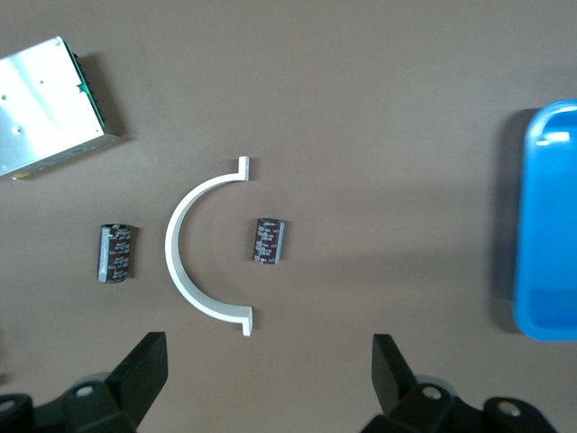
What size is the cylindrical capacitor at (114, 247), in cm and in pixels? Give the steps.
Real size ≈ 6.4 cm
Endpoints: (112, 282), (116, 223)
Apparent size = sqrt((116 - 112)^2 + (282 - 223)^2) = 59 px
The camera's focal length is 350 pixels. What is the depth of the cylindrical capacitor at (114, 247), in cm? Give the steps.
Depth = focal length * real size / apparent size = 350 * 6.4 / 59 = 38.0 cm
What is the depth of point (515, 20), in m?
0.373
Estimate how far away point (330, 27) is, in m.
0.371
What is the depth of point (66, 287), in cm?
40.9
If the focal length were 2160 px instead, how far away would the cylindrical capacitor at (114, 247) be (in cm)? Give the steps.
Depth = focal length * real size / apparent size = 2160 * 6.4 / 59 = 234.3 cm
